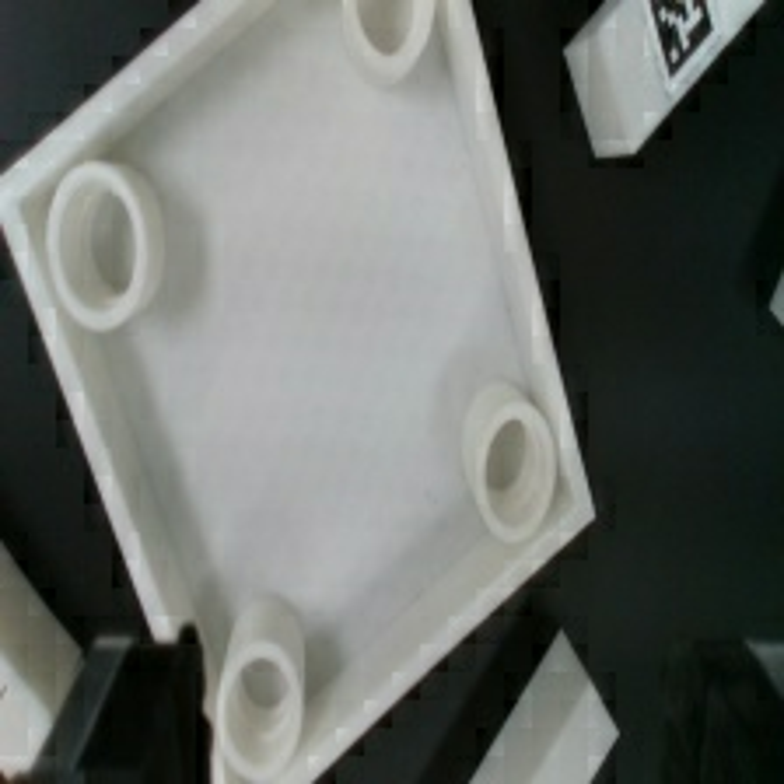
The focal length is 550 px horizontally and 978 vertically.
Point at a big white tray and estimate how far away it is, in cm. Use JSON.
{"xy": [316, 351], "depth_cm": 23.0}
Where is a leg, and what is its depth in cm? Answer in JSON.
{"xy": [666, 64], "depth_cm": 21.4}
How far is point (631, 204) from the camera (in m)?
0.25
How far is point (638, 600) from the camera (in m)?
0.27
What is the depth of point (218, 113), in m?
0.22
